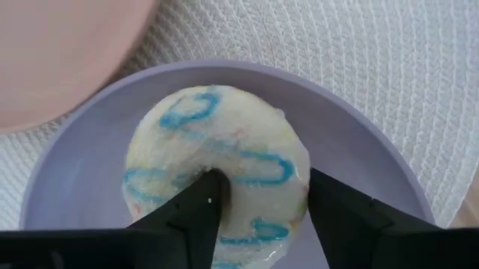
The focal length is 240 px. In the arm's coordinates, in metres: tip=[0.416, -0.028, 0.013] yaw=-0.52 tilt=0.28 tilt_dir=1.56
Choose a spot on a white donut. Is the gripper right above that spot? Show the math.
White donut: at (251, 200)
Going straight down, the gripper lands at: (263, 177)
Gap right in the picture ≈ -0.004 m
Gap up in the picture ≈ -0.003 m
Picture right, in the arm's axes = (cos(yaw), sin(yaw)) = (cos(-0.52), sin(-0.52)) = (0.868, -0.497)
Picture up, in the arm's axes = (-sin(yaw), cos(yaw)) = (0.497, 0.868)
Move = gap right × picture right + gap up × picture up = -0.004 × (0.868, -0.497) + (-0.003) × (0.497, 0.868) = (-0.005, -0.001) m
Goal = tip + move = (0.416, -0.028) + (-0.005, -0.001) = (0.411, -0.029) m
Distance to move = √((-0.005)² + (-0.001)²) = 0.005 m
Lined up (within 0.02 m)? 0.005 < 0.02, so yes
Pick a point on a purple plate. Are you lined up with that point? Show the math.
Purple plate: at (359, 160)
Going straight down, the gripper lands at: (263, 177)
Gap right in the picture ≈ 0.043 m
Gap up in the picture ≈ 0.008 m
Picture right, in the arm's axes = (cos(yaw), sin(yaw)) = (cos(-0.52), sin(-0.52)) = (0.868, -0.497)
Picture up, in the arm's axes = (-sin(yaw), cos(yaw)) = (0.497, 0.868)
Move = gap right × picture right + gap up × picture up = 0.043 × (0.868, -0.497) + 0.008 × (0.497, 0.868) = (0.041, -0.014) m
Goal = tip + move = (0.416, -0.028) + (0.041, -0.014) = (0.457, -0.042) m
Distance to move = √(0.041² + (-0.014)²) = 0.043 m
Lined up (within 0.02 m)? 0.043 ≥ 0.02, so no
